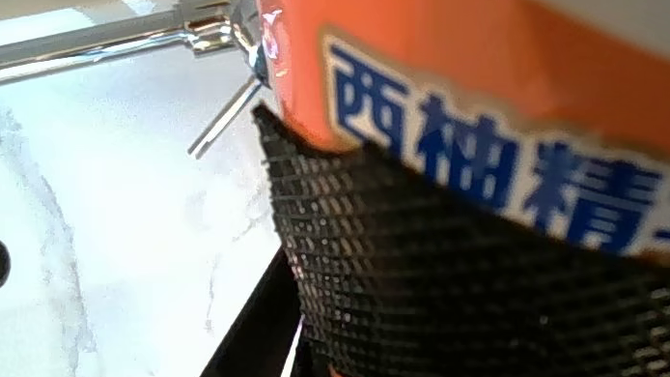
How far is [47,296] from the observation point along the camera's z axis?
0.63 m

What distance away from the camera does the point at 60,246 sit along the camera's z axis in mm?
604

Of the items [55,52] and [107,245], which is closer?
[55,52]

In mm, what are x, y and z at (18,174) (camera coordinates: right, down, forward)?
(-257, -10, 554)

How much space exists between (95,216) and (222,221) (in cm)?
11.6

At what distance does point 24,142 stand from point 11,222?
82 mm

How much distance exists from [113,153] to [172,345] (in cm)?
25.9

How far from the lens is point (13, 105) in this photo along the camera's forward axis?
521 millimetres

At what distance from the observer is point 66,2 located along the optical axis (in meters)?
0.47

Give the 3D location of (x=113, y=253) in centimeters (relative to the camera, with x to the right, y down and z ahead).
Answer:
(-20.9, 6.4, 62.9)

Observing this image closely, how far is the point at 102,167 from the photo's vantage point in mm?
574

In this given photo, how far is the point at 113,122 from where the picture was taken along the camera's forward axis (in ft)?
1.81

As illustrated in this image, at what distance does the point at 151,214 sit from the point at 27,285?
130mm

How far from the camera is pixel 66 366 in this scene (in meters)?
0.69

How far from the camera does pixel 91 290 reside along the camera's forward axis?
644 millimetres

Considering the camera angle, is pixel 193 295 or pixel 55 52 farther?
pixel 193 295
